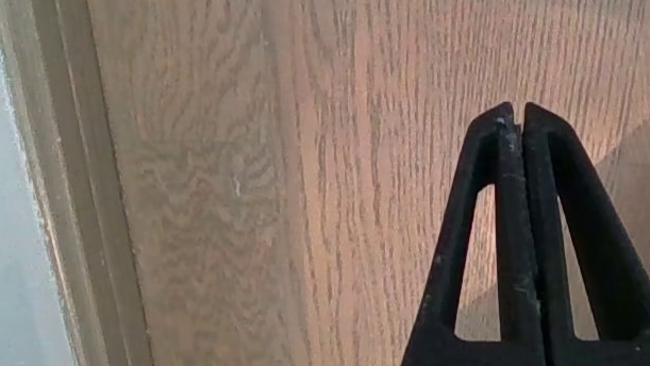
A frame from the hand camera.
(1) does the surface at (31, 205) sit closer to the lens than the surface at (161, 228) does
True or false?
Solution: True.
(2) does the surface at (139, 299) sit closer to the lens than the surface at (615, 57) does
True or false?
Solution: False.
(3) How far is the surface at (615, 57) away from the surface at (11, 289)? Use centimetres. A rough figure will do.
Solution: 41 centimeters.
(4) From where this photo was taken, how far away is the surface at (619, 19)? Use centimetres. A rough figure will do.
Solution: 43 centimeters.
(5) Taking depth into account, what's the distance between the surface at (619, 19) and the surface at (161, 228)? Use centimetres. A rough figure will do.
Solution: 37 centimeters.
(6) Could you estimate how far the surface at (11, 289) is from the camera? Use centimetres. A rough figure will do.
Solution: 46 centimeters.
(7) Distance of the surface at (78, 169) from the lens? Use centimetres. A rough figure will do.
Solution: 49 centimeters.
